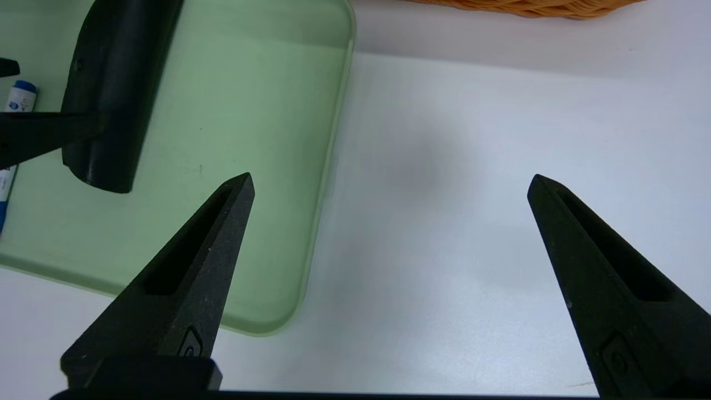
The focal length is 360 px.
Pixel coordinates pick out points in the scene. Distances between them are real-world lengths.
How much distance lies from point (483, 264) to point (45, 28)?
43.4 cm

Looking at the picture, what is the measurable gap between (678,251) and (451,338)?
0.520 ft

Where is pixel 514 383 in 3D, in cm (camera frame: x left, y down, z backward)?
(-10.6, 12.3, -24.4)

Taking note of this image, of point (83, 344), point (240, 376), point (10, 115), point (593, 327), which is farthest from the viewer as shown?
point (240, 376)

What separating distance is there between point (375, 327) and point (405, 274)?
4.5 cm

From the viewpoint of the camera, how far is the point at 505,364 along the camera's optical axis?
0.246m

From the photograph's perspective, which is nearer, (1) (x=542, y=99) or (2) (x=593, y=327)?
(2) (x=593, y=327)

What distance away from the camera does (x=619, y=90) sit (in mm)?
247

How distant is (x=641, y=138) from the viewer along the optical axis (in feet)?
0.796

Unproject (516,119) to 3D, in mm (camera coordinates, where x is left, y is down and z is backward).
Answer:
(-113, -60, -257)

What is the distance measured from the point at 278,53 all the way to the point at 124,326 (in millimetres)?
268

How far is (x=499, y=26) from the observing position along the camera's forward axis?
0.265 metres

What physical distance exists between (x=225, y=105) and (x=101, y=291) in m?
0.186

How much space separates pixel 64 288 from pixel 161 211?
0.375ft

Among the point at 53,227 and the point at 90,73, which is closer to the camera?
the point at 90,73

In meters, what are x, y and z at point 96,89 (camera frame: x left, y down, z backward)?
(0.198, -0.086, -0.270)

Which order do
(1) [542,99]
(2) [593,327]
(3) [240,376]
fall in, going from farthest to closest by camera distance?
(3) [240,376], (1) [542,99], (2) [593,327]

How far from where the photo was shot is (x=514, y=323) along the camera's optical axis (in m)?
0.247

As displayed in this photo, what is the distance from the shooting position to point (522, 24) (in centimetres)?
26.2

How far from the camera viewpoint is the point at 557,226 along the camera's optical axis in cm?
10.0

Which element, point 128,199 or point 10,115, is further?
point 128,199

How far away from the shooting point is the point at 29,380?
309mm

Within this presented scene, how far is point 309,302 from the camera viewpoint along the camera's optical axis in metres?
0.272
